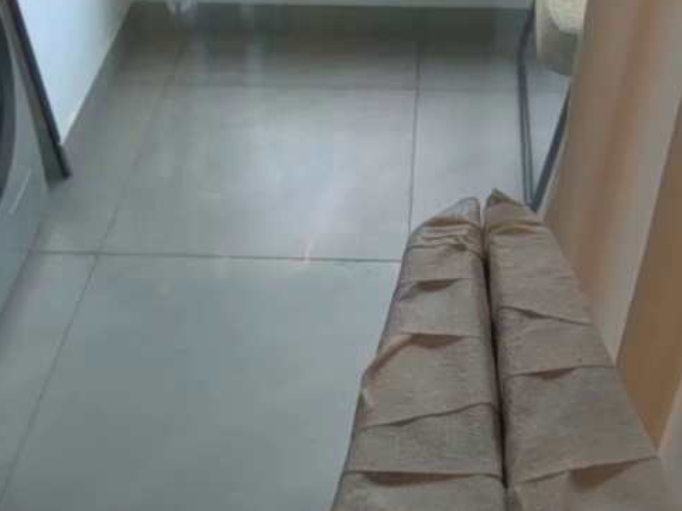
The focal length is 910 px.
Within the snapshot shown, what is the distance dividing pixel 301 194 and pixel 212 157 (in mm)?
212

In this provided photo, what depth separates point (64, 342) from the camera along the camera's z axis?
154.4 cm

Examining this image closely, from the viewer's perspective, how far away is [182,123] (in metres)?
1.909

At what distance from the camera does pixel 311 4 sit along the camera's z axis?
6.864 ft

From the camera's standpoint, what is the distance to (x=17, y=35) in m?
1.563

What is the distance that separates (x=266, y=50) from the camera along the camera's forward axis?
205.4cm

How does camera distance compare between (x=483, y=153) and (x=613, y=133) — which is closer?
(x=613, y=133)

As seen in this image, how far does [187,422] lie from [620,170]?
1.099 metres

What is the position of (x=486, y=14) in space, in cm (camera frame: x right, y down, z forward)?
(33.6, -54.6, 206.4)

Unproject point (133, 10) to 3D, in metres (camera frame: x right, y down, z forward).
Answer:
(-0.464, -0.555, 2.121)

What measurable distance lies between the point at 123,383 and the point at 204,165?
1.693ft

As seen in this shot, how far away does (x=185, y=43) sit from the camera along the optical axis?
2086mm

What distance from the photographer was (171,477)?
1367 mm

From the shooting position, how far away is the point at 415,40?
2.054 metres

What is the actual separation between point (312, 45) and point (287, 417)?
0.960 metres

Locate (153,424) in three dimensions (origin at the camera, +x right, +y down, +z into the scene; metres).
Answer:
(-0.285, 0.262, 1.430)

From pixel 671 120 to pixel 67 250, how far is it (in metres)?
1.419

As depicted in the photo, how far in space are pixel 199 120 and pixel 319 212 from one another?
36.8 centimetres

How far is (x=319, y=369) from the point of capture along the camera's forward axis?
1486 mm
